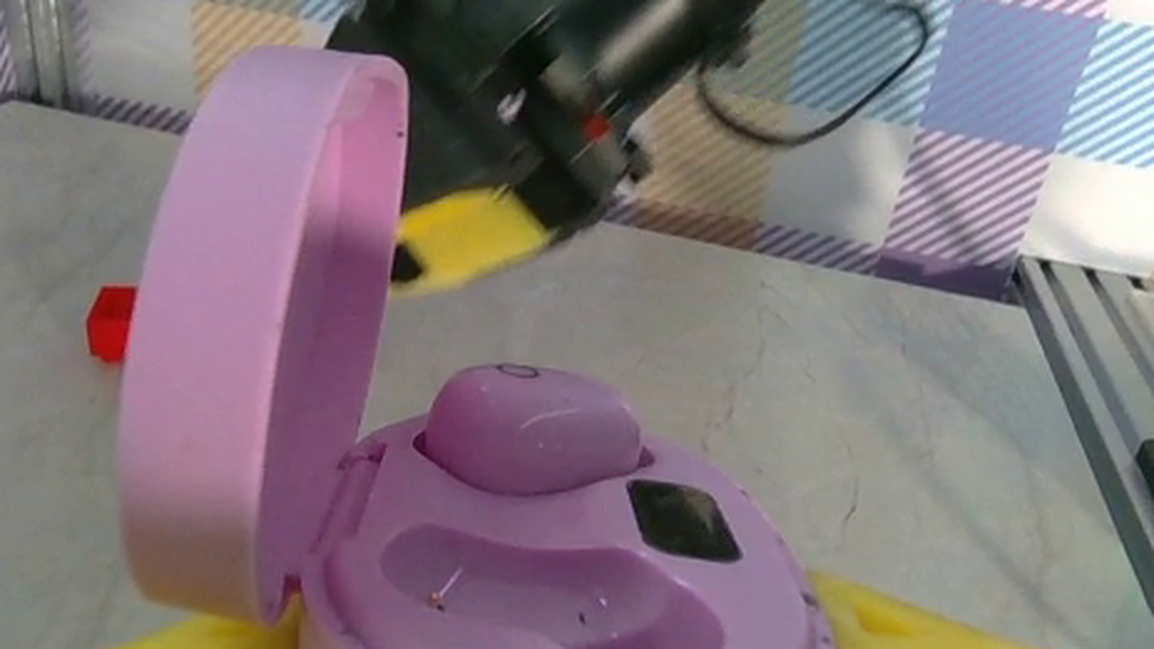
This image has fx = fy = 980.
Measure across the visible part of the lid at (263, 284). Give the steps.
Real size ≈ 4.3 cm
Opposite edges: (206, 608), (305, 50)
Apparent size = sqrt((305 - 206)^2 + (608 - 50)^2) = 567 px
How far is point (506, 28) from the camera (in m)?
0.25
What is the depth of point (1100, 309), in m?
0.61
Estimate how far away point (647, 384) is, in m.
0.48
